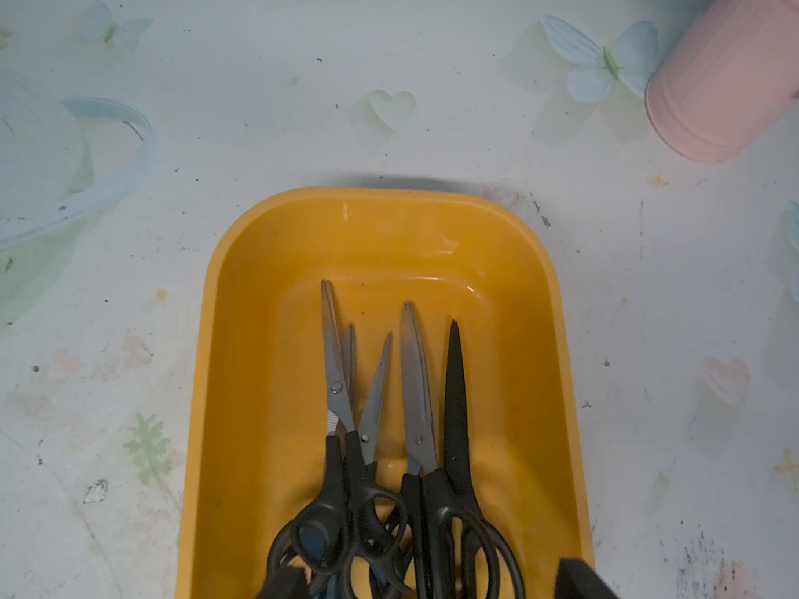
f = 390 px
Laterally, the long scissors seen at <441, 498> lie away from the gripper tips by 0.4 inches right.
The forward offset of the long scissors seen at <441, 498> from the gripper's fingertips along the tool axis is 3.6 inches.
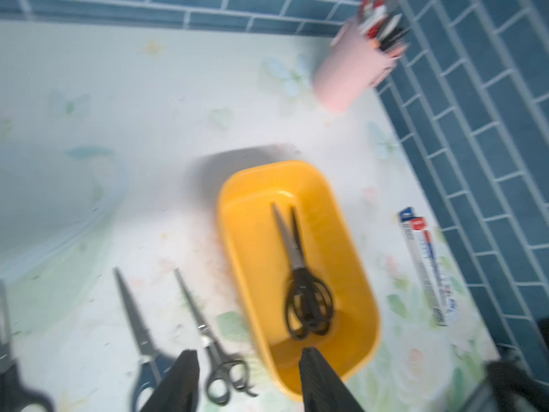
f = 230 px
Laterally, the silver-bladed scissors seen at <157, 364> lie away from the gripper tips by 3.9 inches left.
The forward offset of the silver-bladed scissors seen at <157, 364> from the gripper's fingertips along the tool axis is 3.7 inches.
